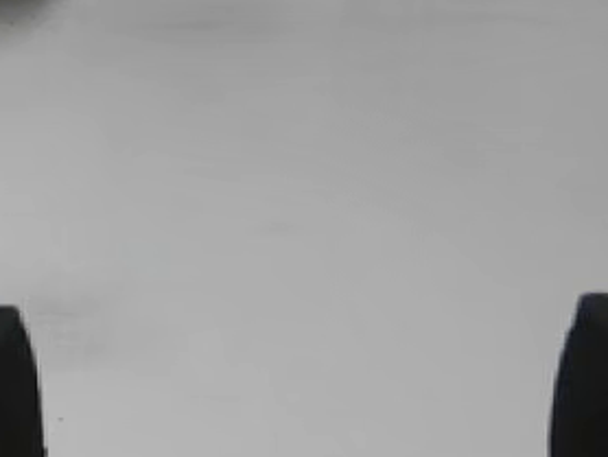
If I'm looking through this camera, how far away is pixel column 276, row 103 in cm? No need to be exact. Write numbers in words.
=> forty-one centimetres
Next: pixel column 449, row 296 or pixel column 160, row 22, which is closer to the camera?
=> pixel column 449, row 296
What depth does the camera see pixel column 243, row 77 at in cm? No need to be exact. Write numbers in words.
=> forty-two centimetres
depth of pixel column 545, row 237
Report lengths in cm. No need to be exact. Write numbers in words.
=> thirty-eight centimetres
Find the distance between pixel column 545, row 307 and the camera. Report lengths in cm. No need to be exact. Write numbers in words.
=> thirty-seven centimetres
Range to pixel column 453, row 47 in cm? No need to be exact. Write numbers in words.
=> forty-four centimetres
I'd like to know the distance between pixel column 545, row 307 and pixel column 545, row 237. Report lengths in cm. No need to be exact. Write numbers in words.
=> three centimetres
